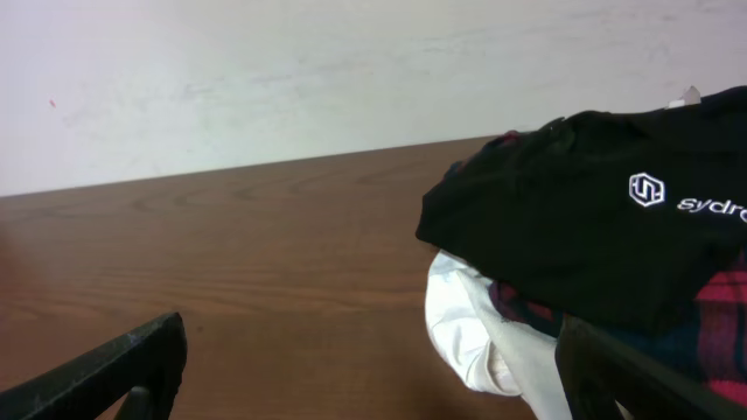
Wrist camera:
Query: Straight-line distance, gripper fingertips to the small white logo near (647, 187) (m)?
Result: 0.238m
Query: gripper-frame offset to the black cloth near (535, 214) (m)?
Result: right: 0.116m, down: 0.044m, forward: 0.172m
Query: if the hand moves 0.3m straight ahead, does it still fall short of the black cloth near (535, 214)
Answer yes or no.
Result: no
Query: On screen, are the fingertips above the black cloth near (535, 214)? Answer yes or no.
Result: no
